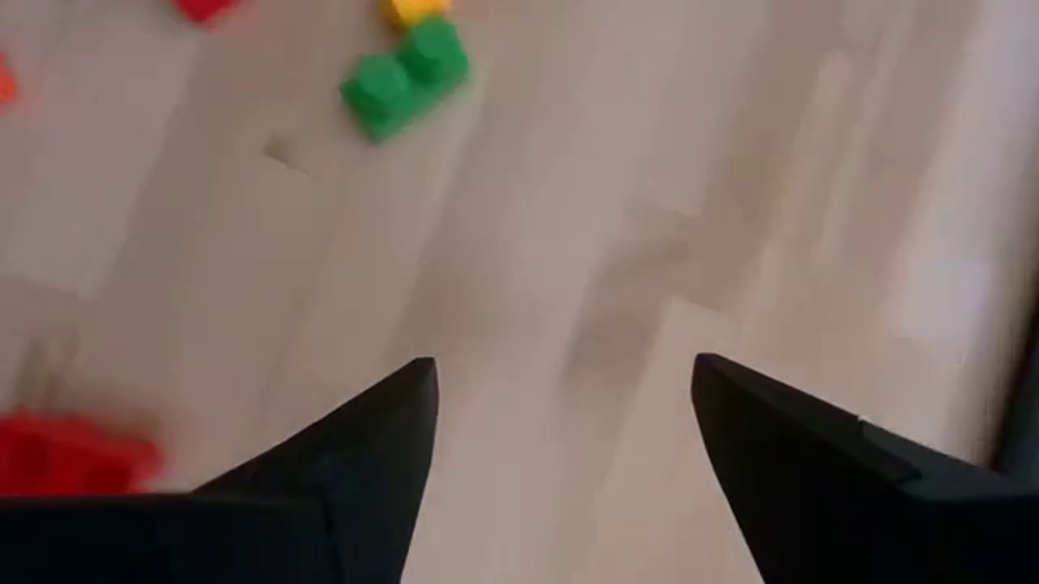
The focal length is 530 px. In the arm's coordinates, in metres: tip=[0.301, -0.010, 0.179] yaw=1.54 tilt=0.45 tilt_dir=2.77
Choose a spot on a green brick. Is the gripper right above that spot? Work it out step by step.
Green brick: pixel (401, 81)
Where the gripper would land: (478, 345)
Offset right in the picture ~ -0.042 m
Offset up in the picture ~ 0.125 m
Picture right, in the arm's axes = (cos(yaw), sin(yaw)) = (cos(1.54), sin(1.54)) = (0.031, 1.000)
Picture up, in the arm's axes = (-sin(yaw), cos(yaw)) = (-1.000, 0.031)
Move = offset right * picture right + offset up * picture up = -0.042 * (0.031, 1.000) + 0.125 * (-1.000, 0.031) = (-0.126, -0.038) m
New position = tip + move = (0.301, -0.010) + (-0.126, -0.038) = (0.175, -0.048) m
Distance to move = sqrt((-0.126)**2 + (-0.038)**2) = 0.132 m
Lined up (within 0.02 m)? 0.132 >= 0.02, so no
